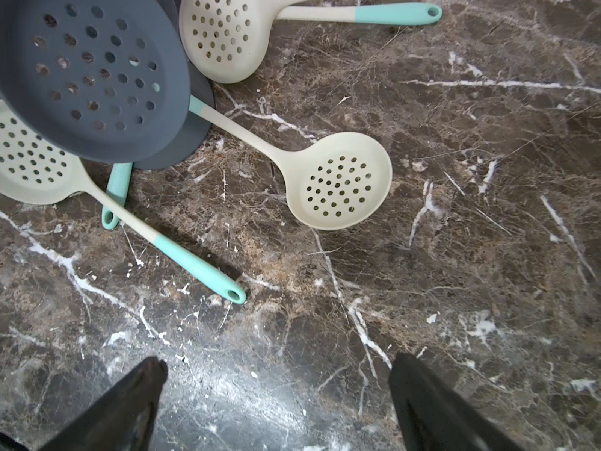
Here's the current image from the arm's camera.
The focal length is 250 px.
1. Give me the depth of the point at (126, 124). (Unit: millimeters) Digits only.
163
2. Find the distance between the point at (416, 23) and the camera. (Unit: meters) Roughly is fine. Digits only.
0.31
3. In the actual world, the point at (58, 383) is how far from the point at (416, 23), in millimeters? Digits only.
542
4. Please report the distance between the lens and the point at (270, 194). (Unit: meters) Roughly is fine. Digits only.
0.28
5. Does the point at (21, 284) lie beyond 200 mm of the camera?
Yep
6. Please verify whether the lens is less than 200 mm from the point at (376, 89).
Nope
